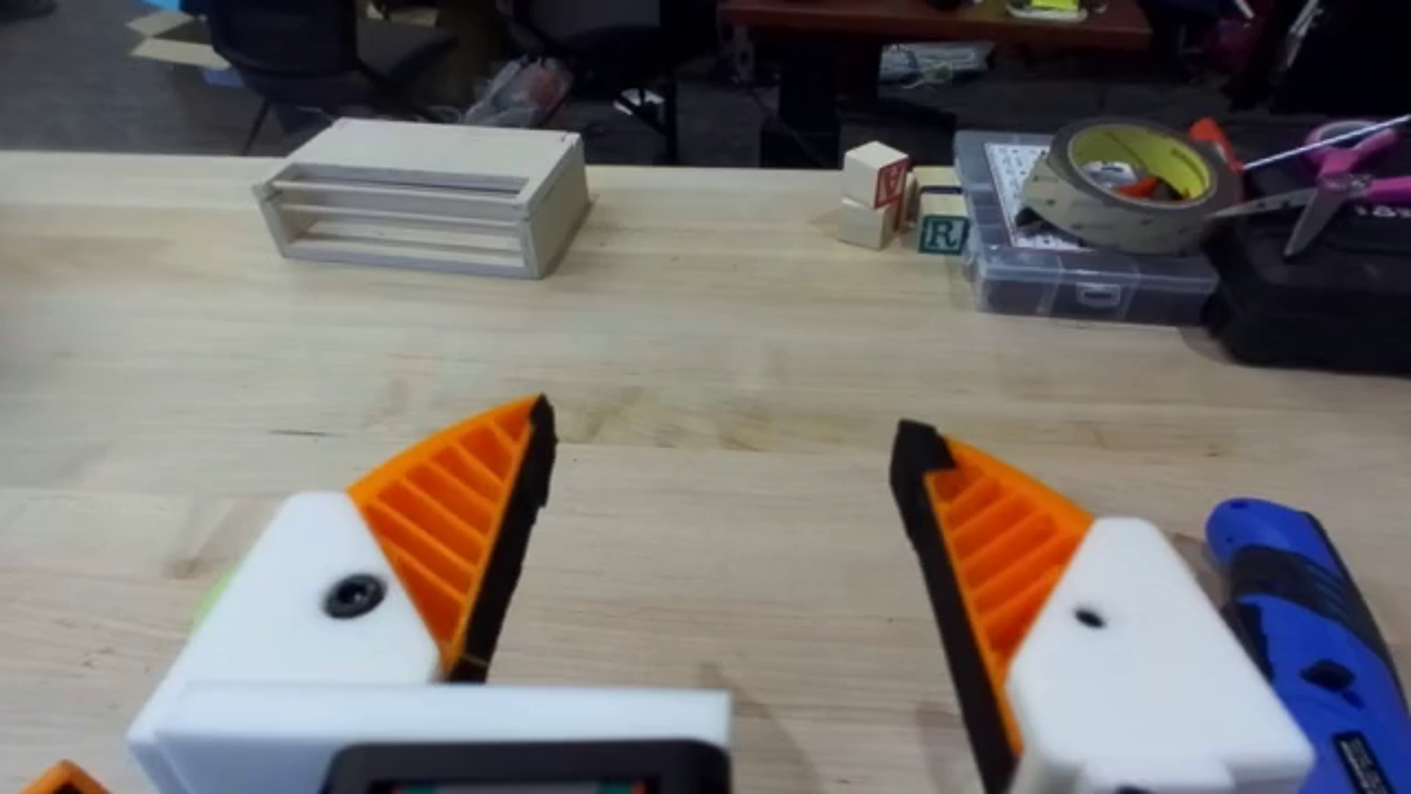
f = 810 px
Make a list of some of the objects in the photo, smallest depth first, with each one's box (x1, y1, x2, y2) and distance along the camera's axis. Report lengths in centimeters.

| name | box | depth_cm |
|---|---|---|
| blue power tool | [1206, 498, 1411, 794] | 28.8 |
| black case | [1204, 141, 1411, 373] | 41.1 |
| pink scissors | [1215, 121, 1411, 256] | 44.5 |
| clear plastic case | [955, 130, 1219, 324] | 46.8 |
| tape roll | [1023, 117, 1239, 254] | 47.5 |
| wooden letter block | [842, 141, 911, 207] | 51.0 |
| white wooden box | [254, 119, 589, 278] | 51.0 |
| wooden letter block | [919, 192, 970, 256] | 52.2 |
| wooden letter block | [838, 198, 900, 249] | 53.4 |
| wooden letter block | [913, 165, 959, 190] | 56.6 |
| black office chair | [207, 0, 454, 154] | 194.3 |
| clear plastic bag | [463, 57, 573, 128] | 288.0 |

